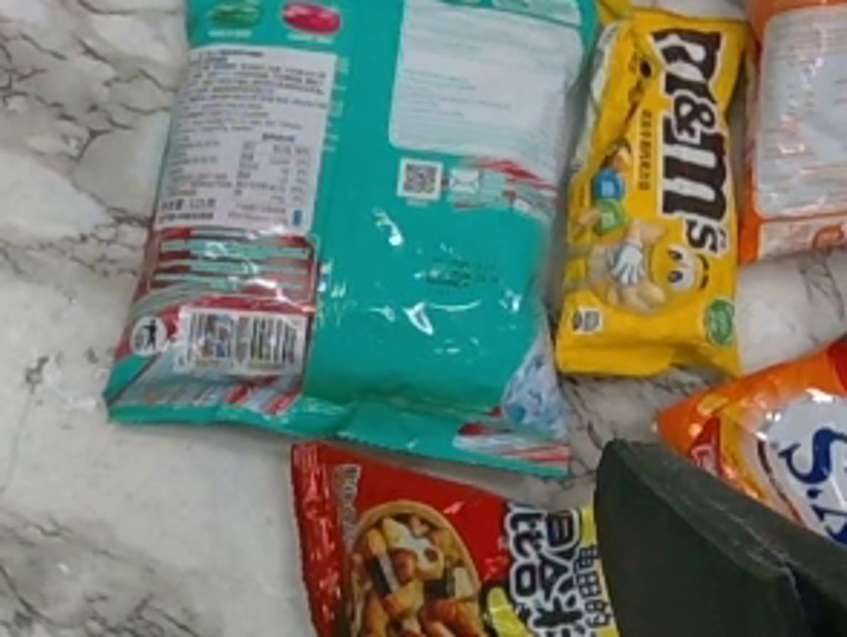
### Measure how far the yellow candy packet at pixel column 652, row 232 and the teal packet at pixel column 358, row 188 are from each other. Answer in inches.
3.6 inches

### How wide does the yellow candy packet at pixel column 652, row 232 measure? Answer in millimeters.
51 millimeters

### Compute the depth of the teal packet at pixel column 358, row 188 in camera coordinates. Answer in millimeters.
325 millimeters

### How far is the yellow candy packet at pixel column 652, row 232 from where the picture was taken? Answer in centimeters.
34.1 centimeters

